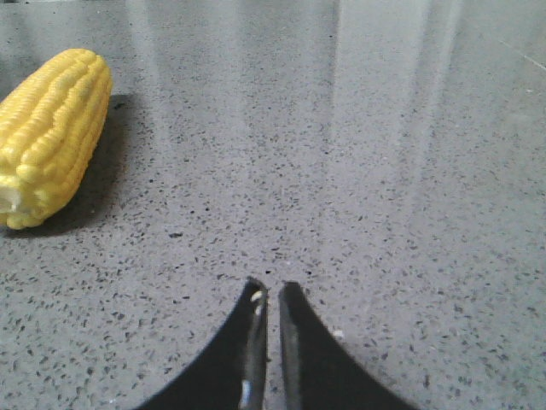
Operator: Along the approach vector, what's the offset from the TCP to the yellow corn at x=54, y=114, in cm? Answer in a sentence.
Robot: The forward distance from the fingertips along the approach axis to the yellow corn at x=54, y=114 is 10.7 centimetres.
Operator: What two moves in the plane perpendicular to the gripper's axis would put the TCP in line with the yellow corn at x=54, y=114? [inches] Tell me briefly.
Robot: The gripper should go 4.2 inches left and 1.4 inches up.
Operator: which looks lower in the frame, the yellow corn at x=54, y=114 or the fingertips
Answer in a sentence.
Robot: The fingertips are lower in the frame.
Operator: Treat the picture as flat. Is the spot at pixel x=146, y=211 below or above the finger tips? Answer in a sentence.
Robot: In the picture, the spot at pixel x=146, y=211 is above the finger tips.
